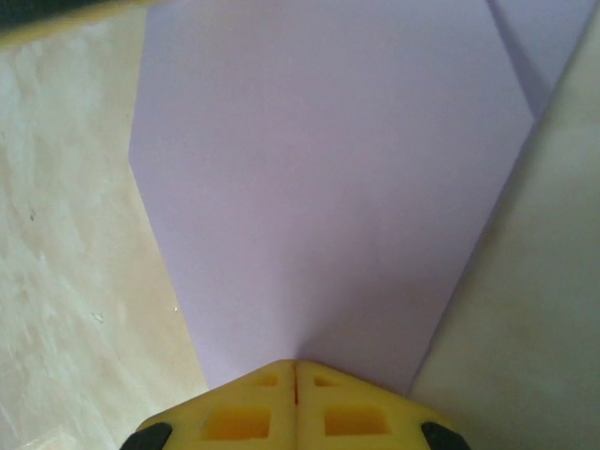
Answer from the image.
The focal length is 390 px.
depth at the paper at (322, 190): 8 centimetres
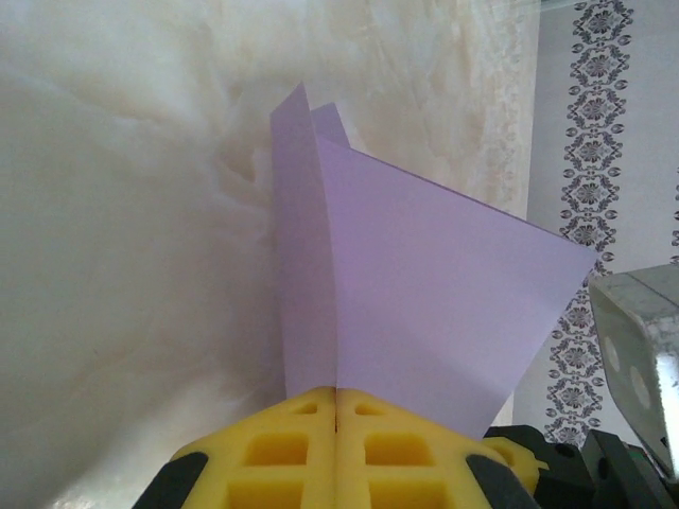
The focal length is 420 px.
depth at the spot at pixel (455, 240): 10 centimetres
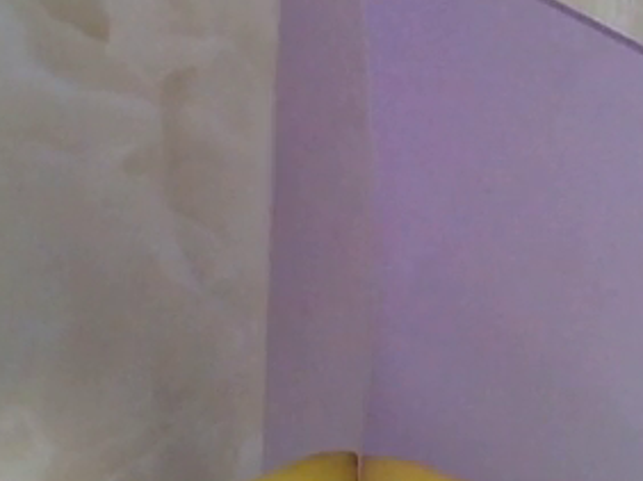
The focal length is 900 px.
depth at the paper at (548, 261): 10 centimetres
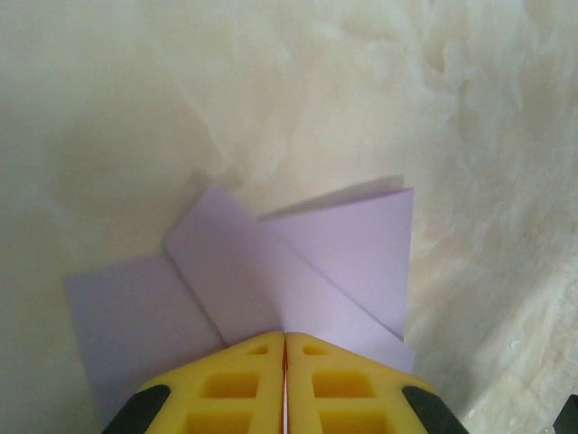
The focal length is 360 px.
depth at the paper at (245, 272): 9 centimetres
